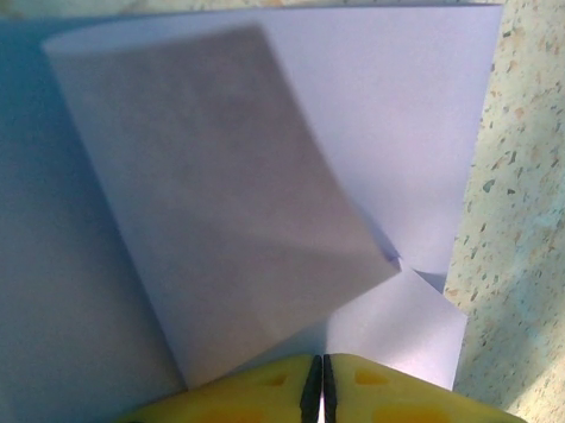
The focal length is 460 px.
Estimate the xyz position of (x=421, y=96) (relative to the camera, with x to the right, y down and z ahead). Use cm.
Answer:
(2.4, -2.0, 7.8)

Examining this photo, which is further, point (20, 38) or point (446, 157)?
point (446, 157)

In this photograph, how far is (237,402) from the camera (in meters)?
0.070

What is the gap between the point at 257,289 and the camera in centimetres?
7.4

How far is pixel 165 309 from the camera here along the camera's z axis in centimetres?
6.6

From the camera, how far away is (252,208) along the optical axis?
68mm

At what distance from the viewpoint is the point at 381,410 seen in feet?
0.218

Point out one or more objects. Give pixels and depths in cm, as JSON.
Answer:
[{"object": "paper", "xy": [289, 159], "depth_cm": 6.8}]

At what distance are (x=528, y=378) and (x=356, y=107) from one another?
17.0 cm

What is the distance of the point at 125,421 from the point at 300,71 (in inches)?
2.13

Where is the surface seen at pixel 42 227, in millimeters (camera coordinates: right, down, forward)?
(-27, 2, 53)

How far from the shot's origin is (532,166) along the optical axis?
0.115 m

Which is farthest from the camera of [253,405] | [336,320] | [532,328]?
[532,328]

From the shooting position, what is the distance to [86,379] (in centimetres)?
6.4

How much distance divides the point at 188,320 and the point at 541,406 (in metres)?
0.219

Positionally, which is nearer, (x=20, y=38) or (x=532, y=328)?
(x=20, y=38)

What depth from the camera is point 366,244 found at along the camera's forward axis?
8.6 centimetres

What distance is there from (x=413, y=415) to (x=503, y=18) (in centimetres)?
7.3
